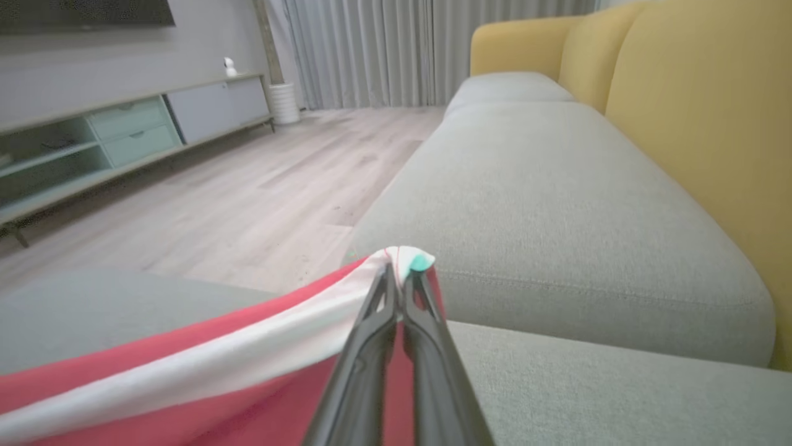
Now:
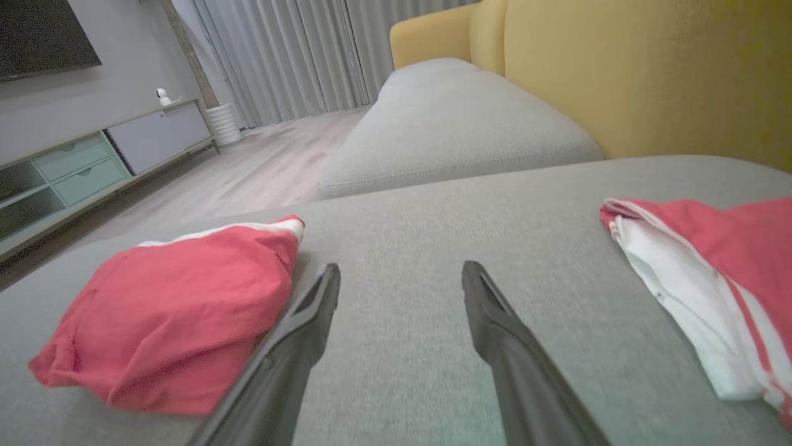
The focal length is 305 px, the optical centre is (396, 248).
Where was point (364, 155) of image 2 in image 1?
[417, 225]
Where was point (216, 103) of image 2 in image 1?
[281, 80]
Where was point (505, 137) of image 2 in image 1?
[632, 255]
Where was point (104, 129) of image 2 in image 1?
[164, 93]
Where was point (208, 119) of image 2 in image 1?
[270, 96]
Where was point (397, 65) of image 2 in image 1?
[473, 72]
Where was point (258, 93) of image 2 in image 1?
[324, 76]
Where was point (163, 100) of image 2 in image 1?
[229, 71]
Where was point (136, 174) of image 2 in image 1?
[187, 144]
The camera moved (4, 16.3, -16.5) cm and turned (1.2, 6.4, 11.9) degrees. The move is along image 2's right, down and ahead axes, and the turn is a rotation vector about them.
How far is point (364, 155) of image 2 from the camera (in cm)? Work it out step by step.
Same point in image 1: (417, 225)
Lens distortion: small
With the camera's turn undone = (417, 225) rotated by (-1.2, -6.4, -11.9) degrees = (379, 231)
Disparity in y = 231 − 155 = 76 px
Pixels from centre = 231 − 248 = -17 px
Depth = (focal length × move down − pixels from centre × move ahead) / disparity = (305 × 16.3 − (-17) × (-16.5)) / 76 = (4971.5 − 280.5) / 76 = 4691 / 76 = 61.7 cm
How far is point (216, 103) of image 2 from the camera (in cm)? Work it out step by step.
Same point in image 1: (281, 80)
Lens distortion: small
With the camera's turn undone = (281, 80) rotated by (-1.2, -6.4, -11.9) degrees = (208, 111)
Disparity in x = 208 − 216 = -8 px, too small to triangulate
Estimated depth ≈ 299.2 cm
